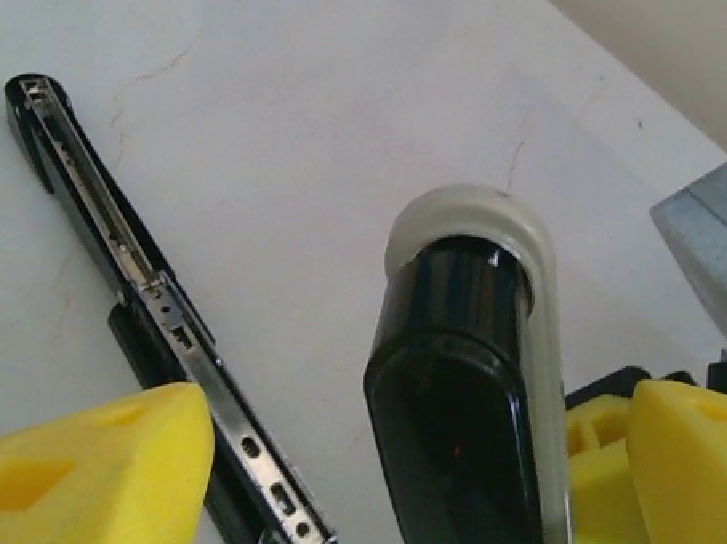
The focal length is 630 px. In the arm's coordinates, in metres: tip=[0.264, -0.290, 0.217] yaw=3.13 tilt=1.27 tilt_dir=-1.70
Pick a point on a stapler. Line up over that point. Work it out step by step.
Stapler: at (449, 397)
Spot straight below the gripper: (389, 448)
Error right in the picture: about 0.006 m
Error up in the picture: about 0.005 m
Picture right, in the arm's axes = (cos(yaw), sin(yaw)) = (cos(3.13), sin(3.13)) = (-1.000, 0.012)
Picture up, in the arm's axes = (-sin(yaw), cos(yaw)) = (-0.012, -1.000)
Move = error right * picture right + error up * picture up = 0.006 * (-1.000, 0.012) + 0.005 * (-0.012, -1.000) = (-0.006, -0.005) m
Target = tip + move = (0.264, -0.290) + (-0.006, -0.005) = (0.258, -0.295) m
Distance to move = sqrt((-0.006)^2 + (-0.005)^2) = 0.008 m
Lined up before the move (within 0.02 m)? 0.008 < 0.02, so yes
